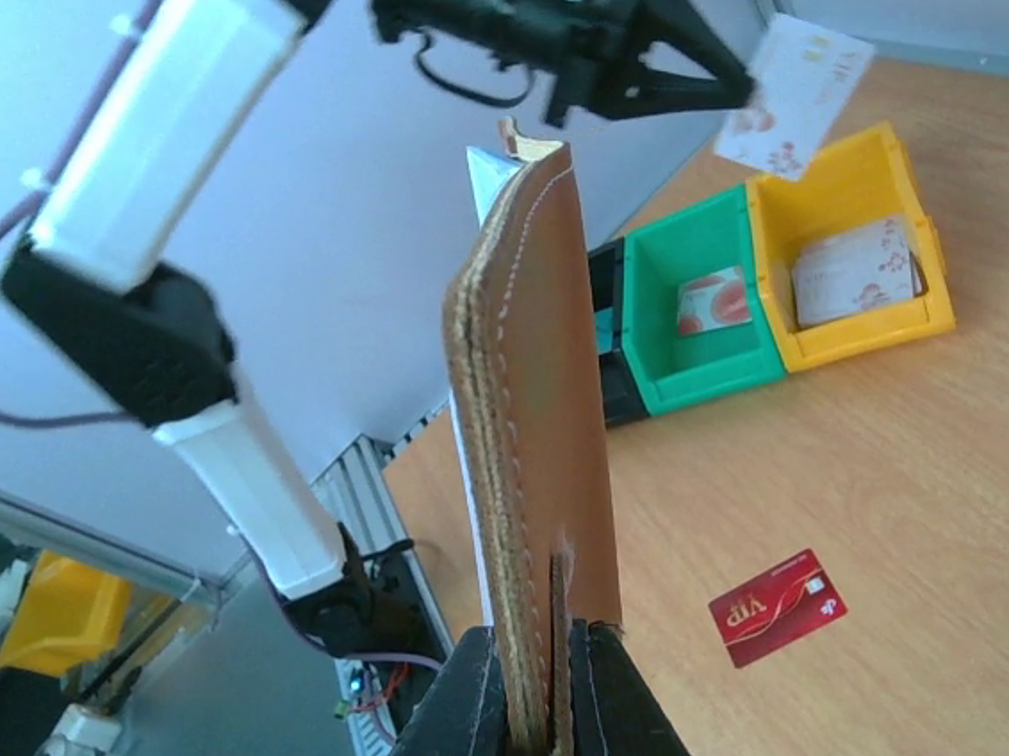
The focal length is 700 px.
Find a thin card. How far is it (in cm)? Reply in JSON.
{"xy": [806, 66], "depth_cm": 36.4}
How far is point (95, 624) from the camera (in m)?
0.899
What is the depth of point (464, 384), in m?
0.077
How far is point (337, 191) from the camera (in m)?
0.741
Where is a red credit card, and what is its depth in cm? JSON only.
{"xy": [790, 601], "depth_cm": 48.3}
